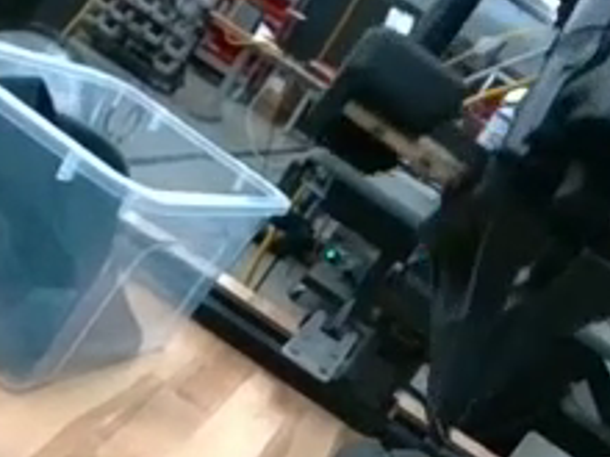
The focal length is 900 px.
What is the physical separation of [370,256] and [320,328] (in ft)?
0.530

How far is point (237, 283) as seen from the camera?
75.0 centimetres

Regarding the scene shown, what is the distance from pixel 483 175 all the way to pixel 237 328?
0.410 m

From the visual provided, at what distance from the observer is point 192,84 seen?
379.8 centimetres

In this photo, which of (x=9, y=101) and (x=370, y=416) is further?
(x=370, y=416)

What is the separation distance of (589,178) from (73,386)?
0.325 m

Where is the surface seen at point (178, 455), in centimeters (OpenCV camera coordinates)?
(-7.1, 12.8, 49.5)

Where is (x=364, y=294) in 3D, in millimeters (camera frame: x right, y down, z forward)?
(51, 59, 773)

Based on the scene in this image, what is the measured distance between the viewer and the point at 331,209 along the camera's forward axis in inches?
36.40

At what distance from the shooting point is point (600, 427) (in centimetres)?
94.3

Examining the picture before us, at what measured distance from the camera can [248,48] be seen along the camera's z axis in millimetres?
3789

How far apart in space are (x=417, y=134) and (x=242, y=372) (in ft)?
1.175

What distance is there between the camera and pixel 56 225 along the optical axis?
49.9 cm

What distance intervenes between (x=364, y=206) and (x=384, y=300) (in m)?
0.174

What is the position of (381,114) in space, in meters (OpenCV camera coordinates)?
(0.027, -0.039, 0.322)

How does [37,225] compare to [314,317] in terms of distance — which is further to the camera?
[314,317]

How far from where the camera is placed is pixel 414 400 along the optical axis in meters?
0.722

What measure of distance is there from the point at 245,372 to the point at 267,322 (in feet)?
0.256

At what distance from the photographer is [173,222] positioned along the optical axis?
528 mm

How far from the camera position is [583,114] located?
28.7cm
